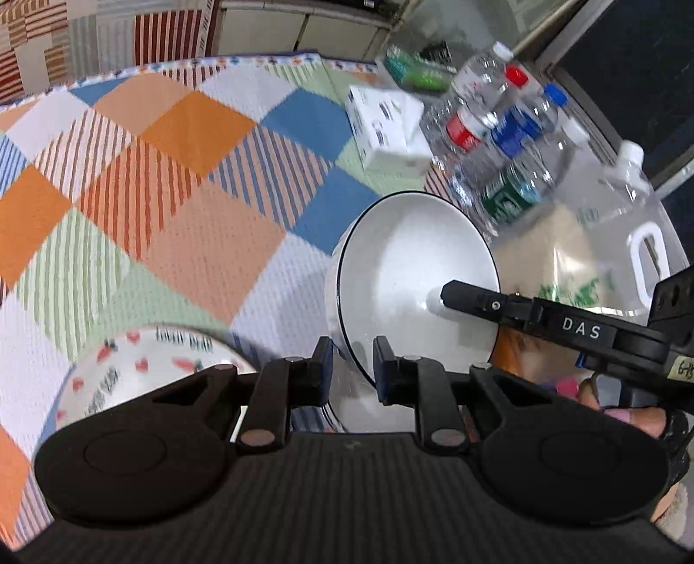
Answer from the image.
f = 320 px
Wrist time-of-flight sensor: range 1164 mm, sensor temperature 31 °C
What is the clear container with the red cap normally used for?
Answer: Holding drinks
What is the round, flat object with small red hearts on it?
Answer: It is a plate.
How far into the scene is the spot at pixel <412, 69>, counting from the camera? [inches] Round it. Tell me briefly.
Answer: It's roughly 17 in from the lens.
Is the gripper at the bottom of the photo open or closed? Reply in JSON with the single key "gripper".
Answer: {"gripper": "open"}
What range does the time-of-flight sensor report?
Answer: 1164 mm
